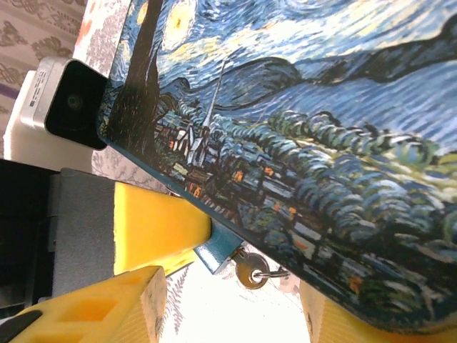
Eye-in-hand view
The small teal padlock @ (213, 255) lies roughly 1 in from the fingertips.
